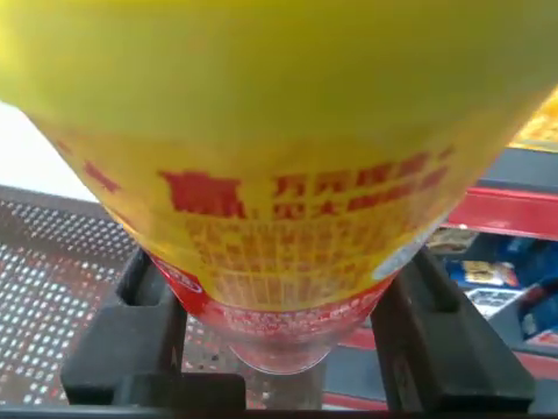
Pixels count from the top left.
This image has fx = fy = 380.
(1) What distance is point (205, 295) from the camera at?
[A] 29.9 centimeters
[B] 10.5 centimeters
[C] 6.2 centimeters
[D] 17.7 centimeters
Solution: C
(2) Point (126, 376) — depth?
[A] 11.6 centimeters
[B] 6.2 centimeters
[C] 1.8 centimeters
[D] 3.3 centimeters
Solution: B
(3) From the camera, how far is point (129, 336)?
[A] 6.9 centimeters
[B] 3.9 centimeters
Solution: A
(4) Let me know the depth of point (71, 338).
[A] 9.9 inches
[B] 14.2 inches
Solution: B
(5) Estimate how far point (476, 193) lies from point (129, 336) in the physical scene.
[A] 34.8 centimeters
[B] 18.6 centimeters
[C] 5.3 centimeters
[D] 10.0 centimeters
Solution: A
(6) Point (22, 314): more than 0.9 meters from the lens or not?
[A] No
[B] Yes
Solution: A
